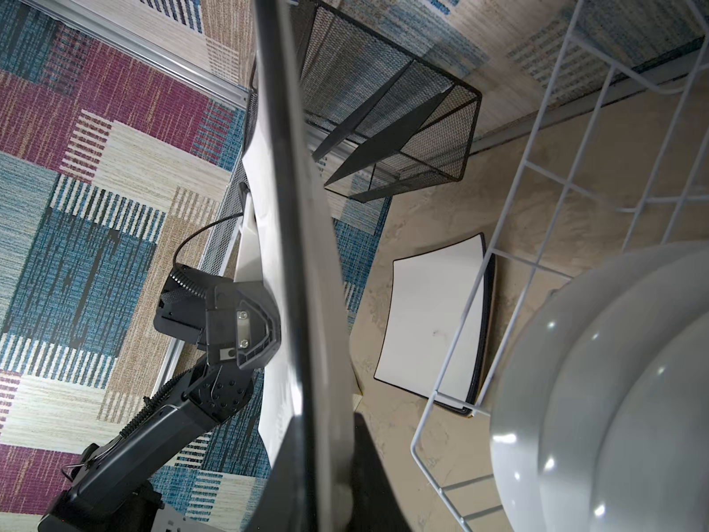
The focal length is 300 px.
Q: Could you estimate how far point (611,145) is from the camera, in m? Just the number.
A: 0.35
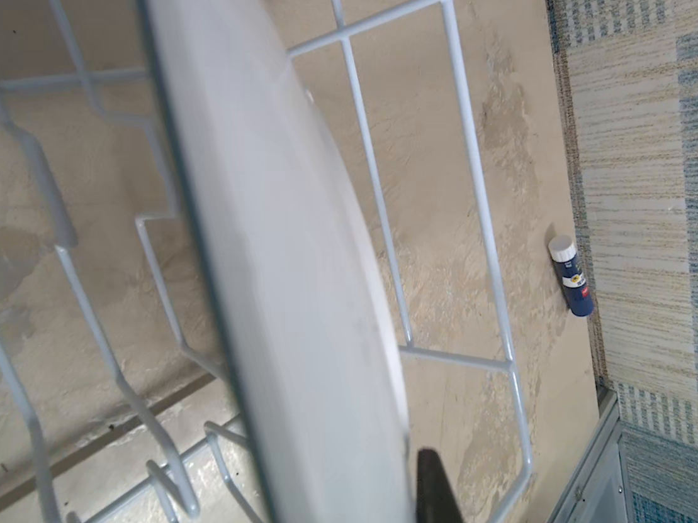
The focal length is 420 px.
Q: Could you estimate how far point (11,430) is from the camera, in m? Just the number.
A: 0.18
